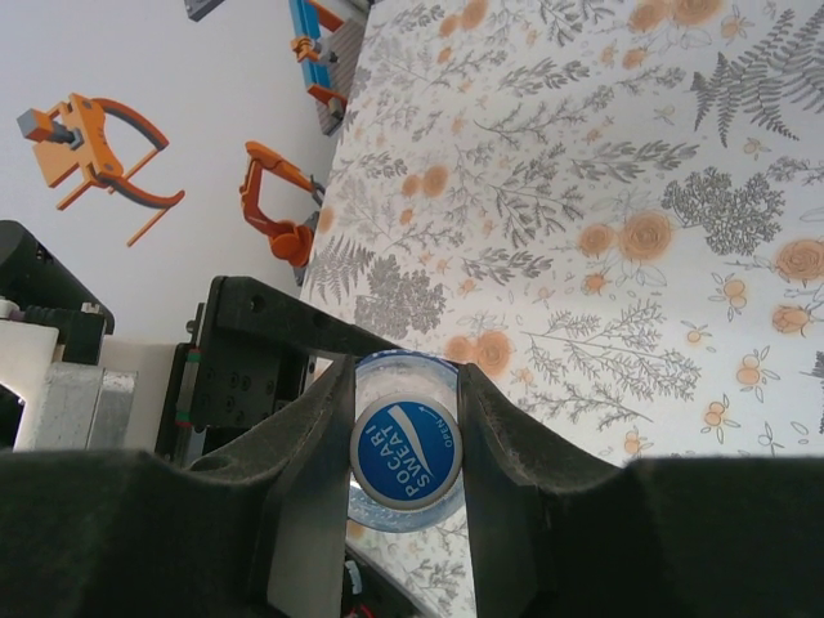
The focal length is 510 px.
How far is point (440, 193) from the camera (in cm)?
57.8
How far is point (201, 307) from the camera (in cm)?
21.0
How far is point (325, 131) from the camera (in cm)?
81.7
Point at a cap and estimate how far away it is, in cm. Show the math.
Position in the image: (404, 447)
Edge pixels: (406, 393), (406, 509)
Apparent span = 509 - 393 = 116 px
Actual span: about 2.8 cm
Depth = focal length * actual span / apparent span = 510 * 2.8 / 116 = 12.3 cm
